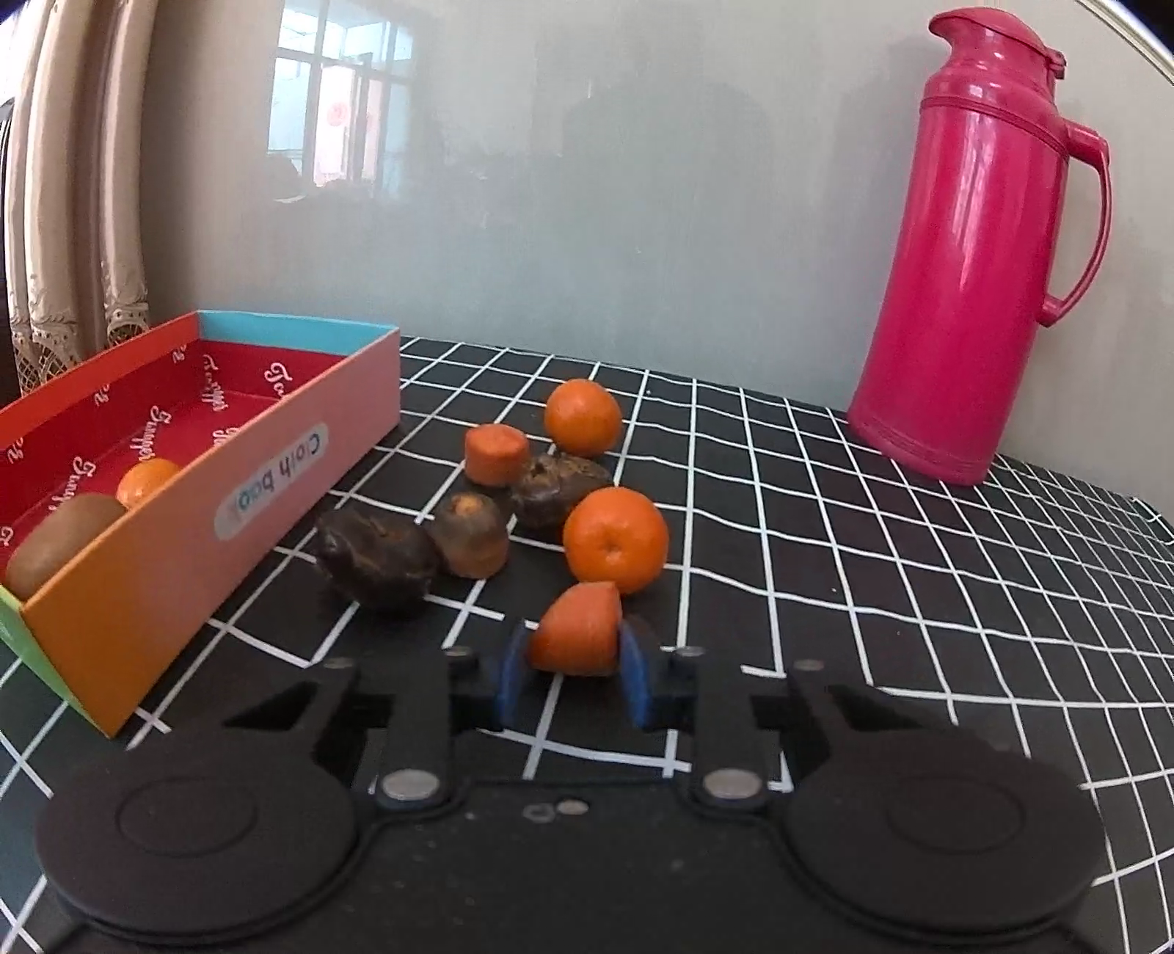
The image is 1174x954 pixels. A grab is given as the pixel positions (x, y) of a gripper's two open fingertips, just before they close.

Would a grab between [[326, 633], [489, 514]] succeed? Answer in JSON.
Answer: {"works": true}

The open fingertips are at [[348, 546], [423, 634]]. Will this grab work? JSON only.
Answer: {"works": true}

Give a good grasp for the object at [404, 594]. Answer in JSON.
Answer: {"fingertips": [[294, 595], [536, 575]]}

